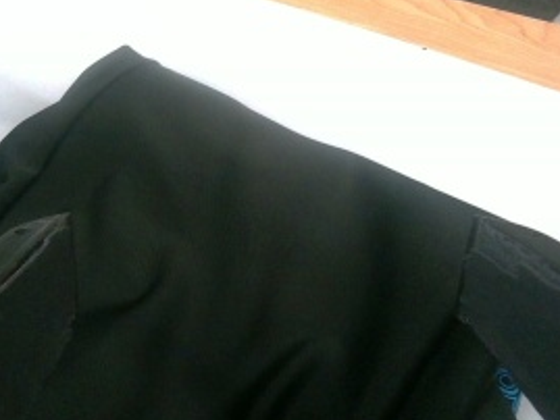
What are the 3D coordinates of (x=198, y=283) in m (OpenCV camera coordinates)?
(-0.030, 0.027, 0.161)

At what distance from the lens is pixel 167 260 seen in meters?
0.17

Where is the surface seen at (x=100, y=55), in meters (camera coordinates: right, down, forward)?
(-0.114, -0.099, 0.276)

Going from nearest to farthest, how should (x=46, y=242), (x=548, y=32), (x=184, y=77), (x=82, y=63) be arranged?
(x=46, y=242) → (x=184, y=77) → (x=82, y=63) → (x=548, y=32)

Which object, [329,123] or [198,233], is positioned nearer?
[198,233]

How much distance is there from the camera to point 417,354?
148mm

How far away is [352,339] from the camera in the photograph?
15.2cm

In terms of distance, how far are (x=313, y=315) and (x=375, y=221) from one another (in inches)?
1.74

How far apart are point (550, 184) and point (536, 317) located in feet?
0.51

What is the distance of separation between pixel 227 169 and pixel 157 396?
9.3 cm

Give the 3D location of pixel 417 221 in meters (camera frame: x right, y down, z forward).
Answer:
(0.050, 0.004, 0.176)

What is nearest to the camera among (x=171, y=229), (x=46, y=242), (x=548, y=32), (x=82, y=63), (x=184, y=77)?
(x=46, y=242)

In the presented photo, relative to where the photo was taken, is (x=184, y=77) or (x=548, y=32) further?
(x=548, y=32)

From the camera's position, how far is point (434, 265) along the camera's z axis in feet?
0.54

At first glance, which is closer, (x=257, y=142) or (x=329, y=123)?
(x=257, y=142)

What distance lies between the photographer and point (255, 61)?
0.886 feet

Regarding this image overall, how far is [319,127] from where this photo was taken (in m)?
0.23

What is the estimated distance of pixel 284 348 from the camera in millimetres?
149

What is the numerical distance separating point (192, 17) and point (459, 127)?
7.20 inches

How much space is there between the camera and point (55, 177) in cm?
18.5

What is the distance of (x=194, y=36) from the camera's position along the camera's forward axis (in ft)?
0.94

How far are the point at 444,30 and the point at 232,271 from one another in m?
0.24

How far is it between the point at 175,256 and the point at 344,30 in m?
0.19
